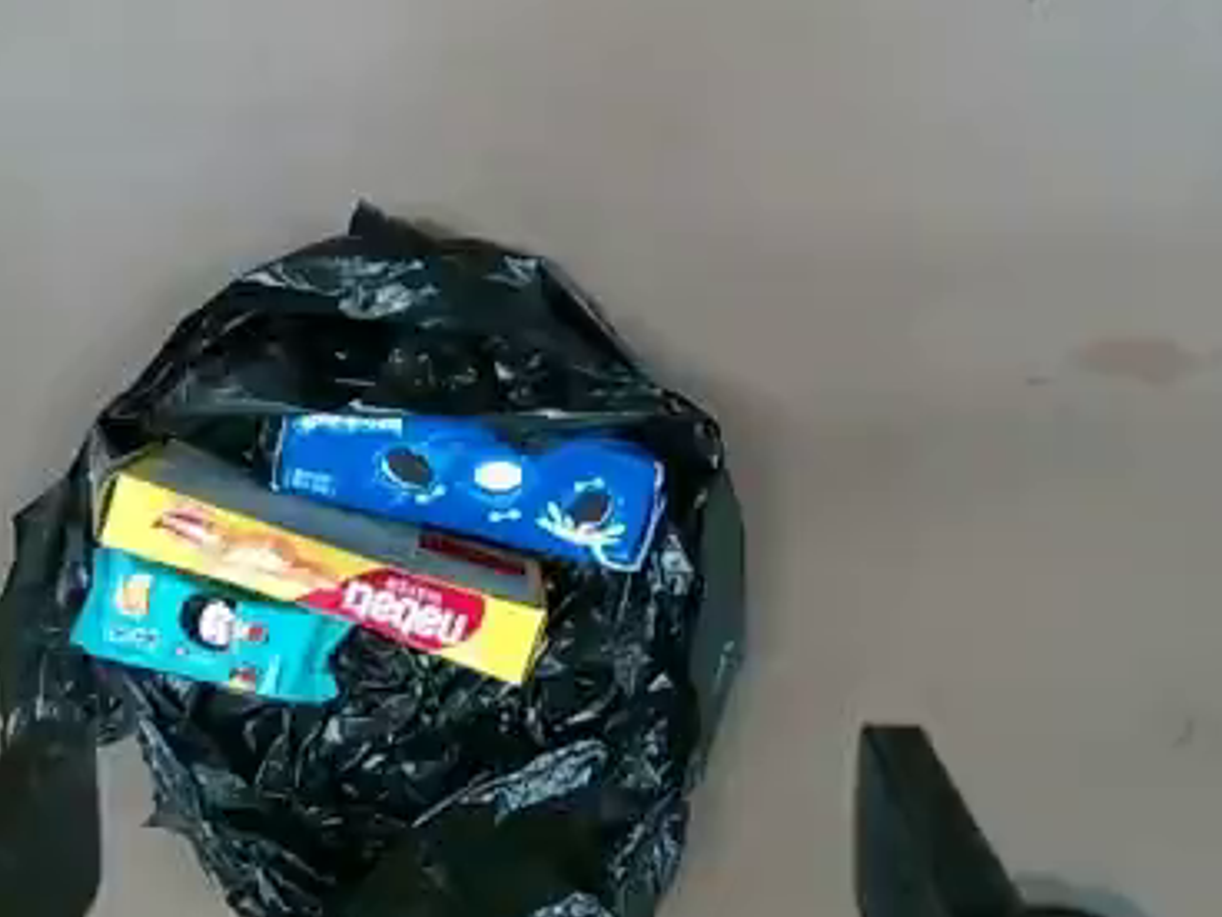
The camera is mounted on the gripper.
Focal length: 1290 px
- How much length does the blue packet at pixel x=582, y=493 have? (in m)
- ~0.179 m
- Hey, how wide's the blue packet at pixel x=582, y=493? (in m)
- ~0.051 m
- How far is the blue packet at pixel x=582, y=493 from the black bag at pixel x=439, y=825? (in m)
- ~0.202 m
